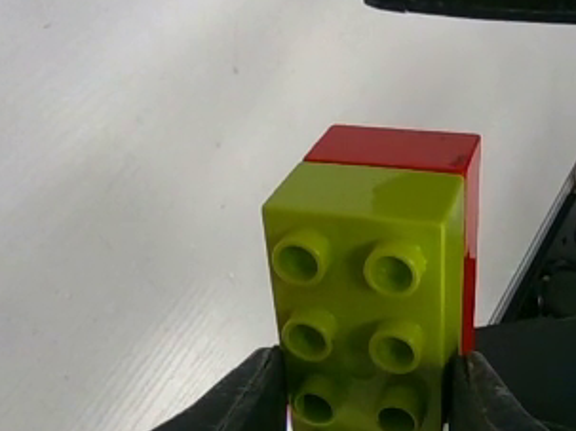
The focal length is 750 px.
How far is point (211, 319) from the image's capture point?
1.177 feet

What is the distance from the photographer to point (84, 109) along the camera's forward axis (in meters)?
0.306

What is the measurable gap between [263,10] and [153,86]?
0.073m

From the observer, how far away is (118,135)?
0.316 m

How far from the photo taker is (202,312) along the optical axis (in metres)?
0.354

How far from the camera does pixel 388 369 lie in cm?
12.9

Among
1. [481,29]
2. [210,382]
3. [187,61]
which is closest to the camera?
[187,61]

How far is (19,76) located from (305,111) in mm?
148

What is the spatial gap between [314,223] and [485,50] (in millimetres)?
423

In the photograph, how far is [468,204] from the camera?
0.451ft

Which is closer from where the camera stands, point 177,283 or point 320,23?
point 177,283

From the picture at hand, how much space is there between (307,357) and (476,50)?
0.412m

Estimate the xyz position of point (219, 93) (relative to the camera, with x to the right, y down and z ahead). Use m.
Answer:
(-0.030, -0.055, 0.352)

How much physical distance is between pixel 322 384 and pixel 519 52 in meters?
0.466

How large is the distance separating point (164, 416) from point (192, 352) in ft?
0.105

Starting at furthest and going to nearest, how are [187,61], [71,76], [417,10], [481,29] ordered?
[481,29]
[187,61]
[71,76]
[417,10]

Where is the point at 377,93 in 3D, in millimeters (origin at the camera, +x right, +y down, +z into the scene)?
(52, -69, 432)

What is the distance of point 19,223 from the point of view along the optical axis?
29.0 centimetres

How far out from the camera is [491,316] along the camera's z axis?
552mm

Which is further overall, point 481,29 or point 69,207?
point 481,29

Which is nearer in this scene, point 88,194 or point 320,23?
point 88,194

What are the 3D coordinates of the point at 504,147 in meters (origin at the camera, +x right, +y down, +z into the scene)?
(0.161, -0.051, 0.543)

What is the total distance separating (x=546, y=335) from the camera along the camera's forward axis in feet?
0.643
